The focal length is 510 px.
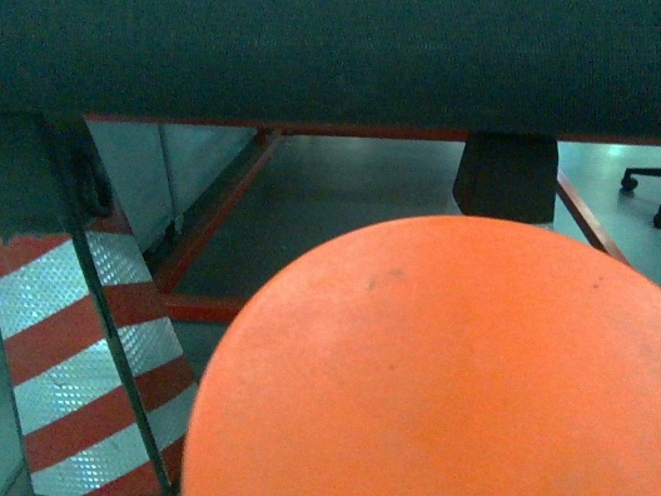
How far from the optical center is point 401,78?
22.2 centimetres

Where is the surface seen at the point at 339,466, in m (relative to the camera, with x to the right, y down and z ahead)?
(0.001, 0.029, 0.065)

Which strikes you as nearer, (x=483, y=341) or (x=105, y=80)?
(x=483, y=341)

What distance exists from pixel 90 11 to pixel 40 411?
61.7 centimetres

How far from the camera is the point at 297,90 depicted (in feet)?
0.77

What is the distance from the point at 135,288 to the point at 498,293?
2.244 feet

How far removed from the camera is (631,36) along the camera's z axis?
0.19 m

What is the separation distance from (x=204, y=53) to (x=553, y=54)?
14.6 centimetres

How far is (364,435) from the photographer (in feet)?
0.22

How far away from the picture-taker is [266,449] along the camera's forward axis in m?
0.07

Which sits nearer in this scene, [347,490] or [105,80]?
[347,490]

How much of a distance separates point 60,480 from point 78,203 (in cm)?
41.0

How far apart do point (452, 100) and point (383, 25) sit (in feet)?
0.15

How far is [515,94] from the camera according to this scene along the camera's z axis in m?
0.22

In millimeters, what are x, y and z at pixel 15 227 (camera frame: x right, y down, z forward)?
(-347, -22, 583)

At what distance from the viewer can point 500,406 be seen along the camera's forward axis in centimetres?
6.6

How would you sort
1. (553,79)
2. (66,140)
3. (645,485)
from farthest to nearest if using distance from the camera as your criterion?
(66,140) > (553,79) > (645,485)

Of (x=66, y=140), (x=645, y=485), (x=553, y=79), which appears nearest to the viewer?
(x=645, y=485)

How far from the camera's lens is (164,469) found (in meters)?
0.73

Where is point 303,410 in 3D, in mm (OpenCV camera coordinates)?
(-4, 23, 70)

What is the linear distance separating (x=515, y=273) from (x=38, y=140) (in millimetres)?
584

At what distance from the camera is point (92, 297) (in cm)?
61.7

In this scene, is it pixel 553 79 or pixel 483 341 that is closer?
pixel 483 341
